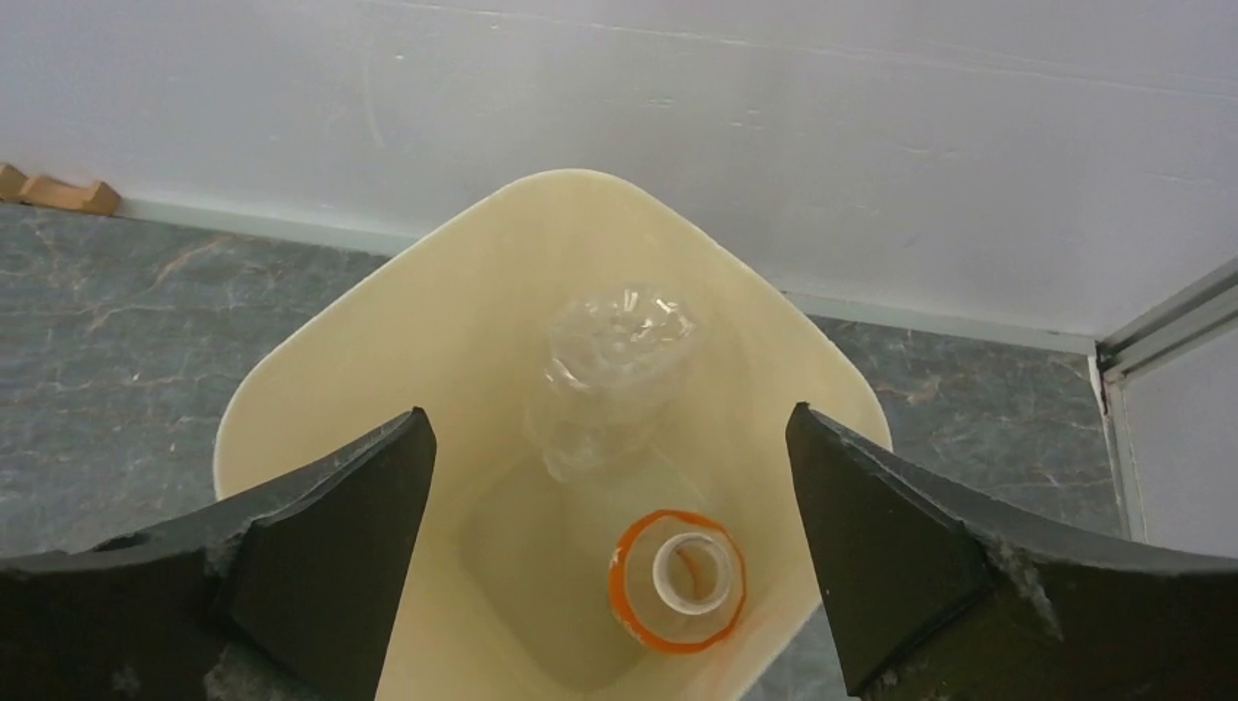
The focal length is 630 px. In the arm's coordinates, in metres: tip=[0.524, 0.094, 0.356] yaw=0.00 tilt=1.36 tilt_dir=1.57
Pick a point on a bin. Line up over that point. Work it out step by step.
Bin: at (427, 342)
Spot straight below the gripper: (619, 591)
Gap right in the image ~ -0.091 m
Gap up in the image ~ 0.089 m
Image right, in the arm's axes = (cos(yaw), sin(yaw)) = (cos(0.00), sin(0.00)) = (1.000, 0.000)
Image up, in the arm's axes = (-sin(yaw), cos(yaw)) = (0.000, 1.000)
Move = gap right * image right + gap up * image up = -0.091 * (1.000, 0.000) + 0.089 * (0.000, 1.000) = (-0.091, 0.089) m
Target = tip + move = (0.524, 0.094) + (-0.091, 0.089) = (0.433, 0.183) m
Distance to move = sqrt((-0.091)**2 + 0.089**2) = 0.127 m
Lined up already (within 0.02 m)? 0.127 >= 0.02, so no
